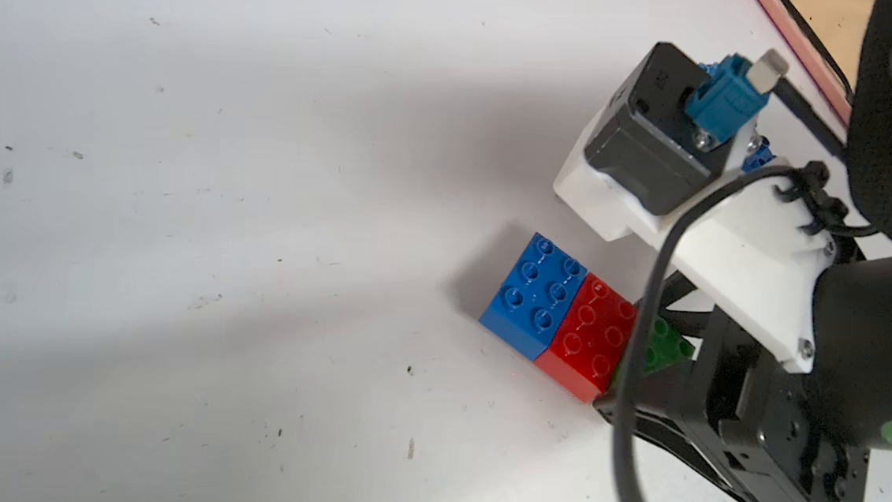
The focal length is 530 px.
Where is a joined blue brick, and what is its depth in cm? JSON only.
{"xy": [531, 305], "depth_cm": 26.3}
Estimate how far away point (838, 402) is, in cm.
17.6
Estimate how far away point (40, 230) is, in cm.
21.8
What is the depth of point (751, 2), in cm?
56.2
